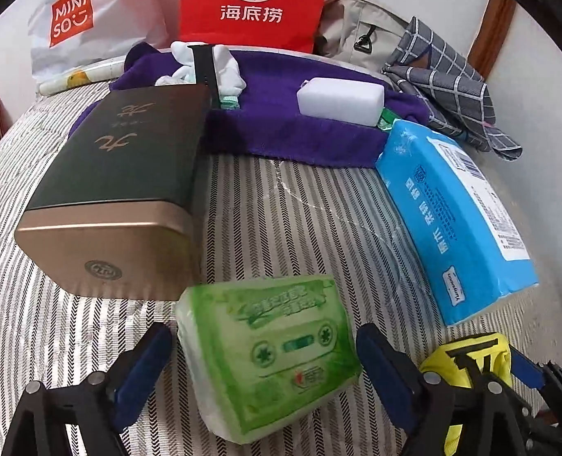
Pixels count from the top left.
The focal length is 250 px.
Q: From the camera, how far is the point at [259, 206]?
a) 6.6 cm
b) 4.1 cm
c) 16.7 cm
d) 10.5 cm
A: c) 16.7 cm
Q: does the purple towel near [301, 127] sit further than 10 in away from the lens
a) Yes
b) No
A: b) No
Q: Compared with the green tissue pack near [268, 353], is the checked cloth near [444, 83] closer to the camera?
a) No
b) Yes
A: a) No
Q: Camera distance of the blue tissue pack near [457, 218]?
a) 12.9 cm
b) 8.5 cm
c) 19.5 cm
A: a) 12.9 cm
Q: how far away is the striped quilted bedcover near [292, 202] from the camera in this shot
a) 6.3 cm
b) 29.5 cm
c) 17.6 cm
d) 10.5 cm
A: c) 17.6 cm
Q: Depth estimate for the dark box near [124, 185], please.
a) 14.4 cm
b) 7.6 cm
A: b) 7.6 cm
